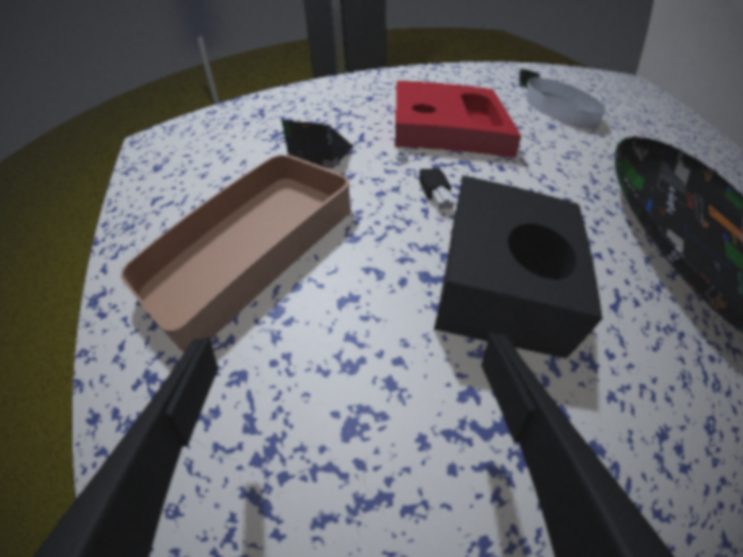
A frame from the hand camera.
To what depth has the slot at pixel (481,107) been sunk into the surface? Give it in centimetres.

2.1

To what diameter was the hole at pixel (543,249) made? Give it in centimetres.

4.0

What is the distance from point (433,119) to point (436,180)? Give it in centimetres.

8.3

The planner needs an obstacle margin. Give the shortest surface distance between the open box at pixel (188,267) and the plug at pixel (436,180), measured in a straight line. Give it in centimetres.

5.7

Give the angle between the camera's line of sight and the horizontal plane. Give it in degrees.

51

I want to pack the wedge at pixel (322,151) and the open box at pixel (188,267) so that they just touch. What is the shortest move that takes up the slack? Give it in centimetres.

2.5

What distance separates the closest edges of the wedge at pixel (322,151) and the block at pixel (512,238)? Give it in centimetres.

11.2

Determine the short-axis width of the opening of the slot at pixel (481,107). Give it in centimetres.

3.5

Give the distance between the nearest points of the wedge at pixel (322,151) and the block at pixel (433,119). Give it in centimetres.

3.7

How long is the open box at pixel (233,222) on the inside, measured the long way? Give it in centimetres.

14.9

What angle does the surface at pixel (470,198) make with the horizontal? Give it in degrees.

0

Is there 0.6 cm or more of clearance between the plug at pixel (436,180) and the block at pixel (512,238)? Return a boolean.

true

